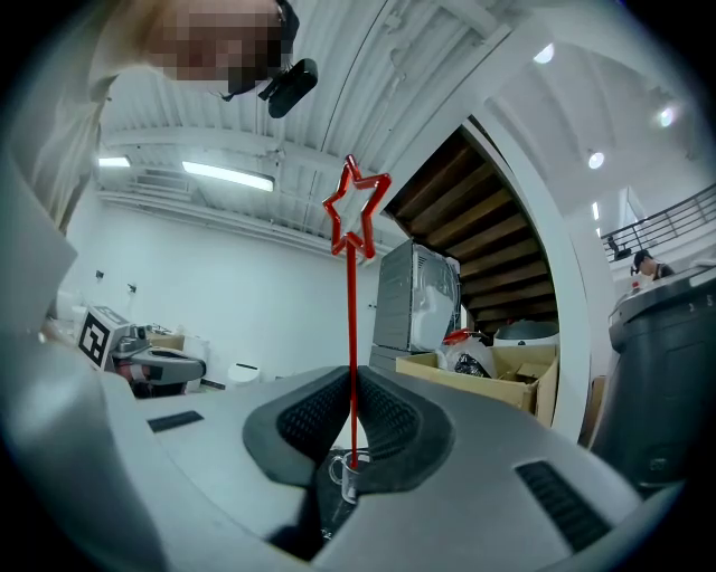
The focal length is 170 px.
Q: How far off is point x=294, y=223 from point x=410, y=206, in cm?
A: 197.1 centimetres
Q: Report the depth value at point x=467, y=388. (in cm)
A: 34.5 centimetres
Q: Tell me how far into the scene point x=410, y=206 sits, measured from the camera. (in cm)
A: 181.9 centimetres
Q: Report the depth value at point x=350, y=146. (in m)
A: 1.440 metres
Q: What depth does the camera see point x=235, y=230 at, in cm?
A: 244.4 centimetres
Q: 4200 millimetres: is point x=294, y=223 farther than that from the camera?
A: No
